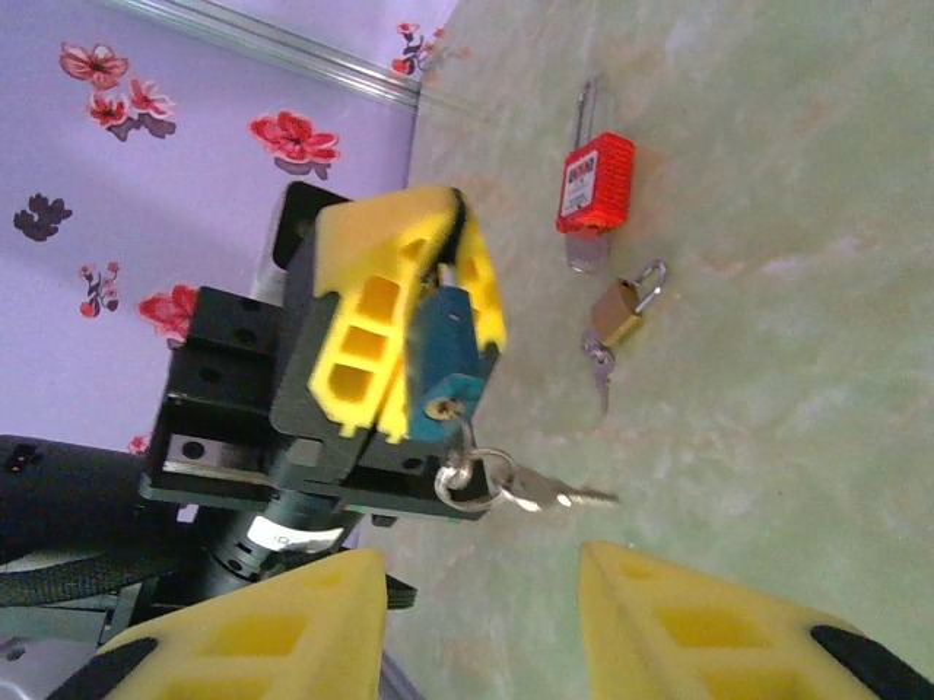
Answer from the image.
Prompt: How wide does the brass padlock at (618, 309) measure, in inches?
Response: About 0.8 inches

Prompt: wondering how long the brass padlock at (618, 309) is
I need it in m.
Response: About 0.045 meters

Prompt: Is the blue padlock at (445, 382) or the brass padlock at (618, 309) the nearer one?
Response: The blue padlock

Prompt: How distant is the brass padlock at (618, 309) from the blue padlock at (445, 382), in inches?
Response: About 6.9 inches

